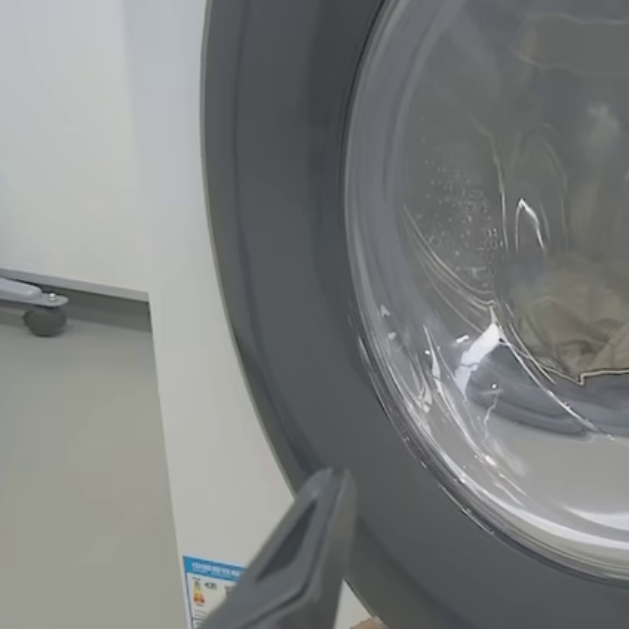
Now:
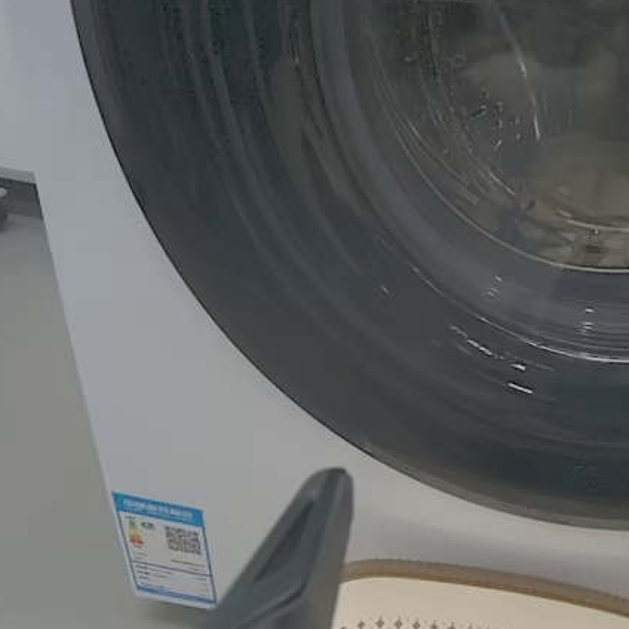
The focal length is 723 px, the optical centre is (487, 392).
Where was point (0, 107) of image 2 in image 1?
[68, 227]
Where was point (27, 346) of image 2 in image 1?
[87, 436]
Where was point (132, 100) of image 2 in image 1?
[238, 248]
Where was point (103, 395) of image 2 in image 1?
[183, 471]
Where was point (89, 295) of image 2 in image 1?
[181, 390]
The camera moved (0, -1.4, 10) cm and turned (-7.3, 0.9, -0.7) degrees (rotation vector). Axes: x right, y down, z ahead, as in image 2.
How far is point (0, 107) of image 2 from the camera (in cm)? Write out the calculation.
Match in image 1: (68, 227)
Lens distortion: too large to triangulate
Depth by eye: about 102.0 cm
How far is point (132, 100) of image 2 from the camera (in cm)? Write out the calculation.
Match in image 1: (238, 248)
Lens distortion: too large to triangulate
Depth by eye: about 29.8 cm
